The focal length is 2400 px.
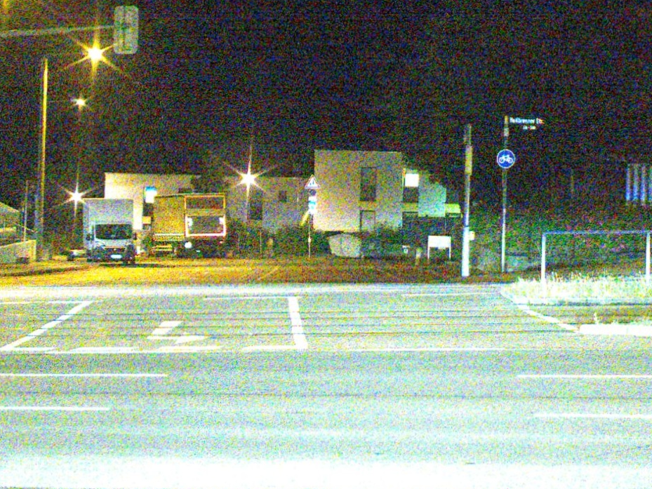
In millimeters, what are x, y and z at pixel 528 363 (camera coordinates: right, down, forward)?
(1835, 1069, 21835)

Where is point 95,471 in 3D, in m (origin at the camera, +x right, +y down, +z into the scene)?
(-1.30, 1.28, 13.65)

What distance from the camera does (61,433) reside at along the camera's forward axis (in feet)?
51.7

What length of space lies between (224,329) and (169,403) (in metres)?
10.1

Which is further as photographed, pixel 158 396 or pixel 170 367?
pixel 170 367

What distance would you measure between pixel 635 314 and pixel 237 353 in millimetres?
8179

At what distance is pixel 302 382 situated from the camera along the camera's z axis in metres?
19.8

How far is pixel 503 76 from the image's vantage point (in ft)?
192

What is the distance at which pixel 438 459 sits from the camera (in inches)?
576

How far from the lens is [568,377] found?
66.3 ft

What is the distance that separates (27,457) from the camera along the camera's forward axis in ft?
46.8

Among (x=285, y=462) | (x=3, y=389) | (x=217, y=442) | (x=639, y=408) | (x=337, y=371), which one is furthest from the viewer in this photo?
(x=337, y=371)

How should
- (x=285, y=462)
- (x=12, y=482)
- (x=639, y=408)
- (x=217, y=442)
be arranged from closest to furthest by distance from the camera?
(x=12, y=482) → (x=285, y=462) → (x=217, y=442) → (x=639, y=408)

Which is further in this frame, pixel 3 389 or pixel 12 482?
pixel 3 389

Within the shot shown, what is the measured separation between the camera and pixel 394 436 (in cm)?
1589

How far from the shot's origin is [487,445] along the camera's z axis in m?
15.3

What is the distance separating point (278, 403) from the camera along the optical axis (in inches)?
709

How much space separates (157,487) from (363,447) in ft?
7.85

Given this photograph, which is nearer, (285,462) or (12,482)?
(12,482)

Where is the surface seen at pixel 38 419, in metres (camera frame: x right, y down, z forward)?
(-1.99, 1.20, 16.79)

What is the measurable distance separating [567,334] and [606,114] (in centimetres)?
3219

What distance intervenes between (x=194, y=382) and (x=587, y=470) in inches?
255

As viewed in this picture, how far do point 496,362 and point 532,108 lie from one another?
37069 mm
